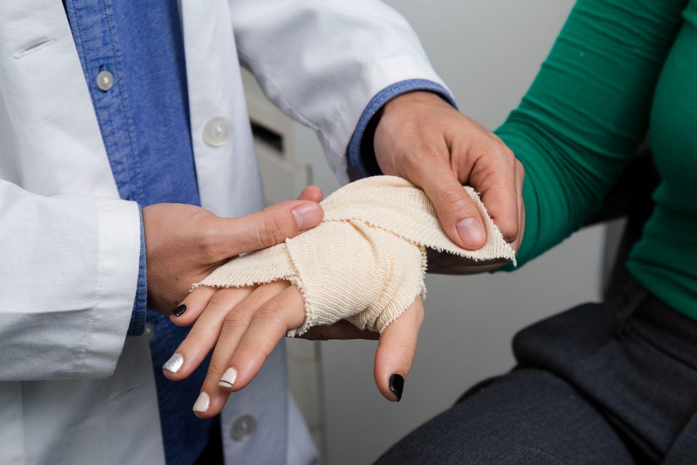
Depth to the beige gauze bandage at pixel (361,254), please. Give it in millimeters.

586

